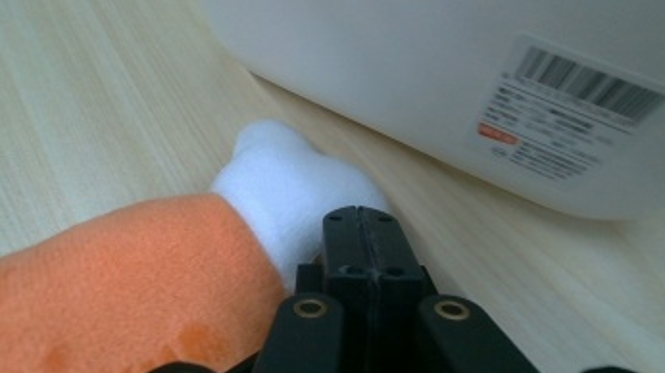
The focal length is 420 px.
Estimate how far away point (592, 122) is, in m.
0.084
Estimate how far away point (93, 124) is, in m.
0.157
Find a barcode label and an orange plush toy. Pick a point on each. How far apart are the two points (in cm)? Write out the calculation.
Barcode label: pixel (548, 70), depth ≈ 8.0 cm
Orange plush toy: pixel (152, 289), depth ≈ 11.0 cm
Gap across the image ≈ 10.0 cm
Depth gap = 11.0 − 8.0 = 3.0 cm
Distance = √(gap across the image² + depth gap²) = √(10.0² + 3.0²) = 10.4 cm
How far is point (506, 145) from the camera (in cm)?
10.4
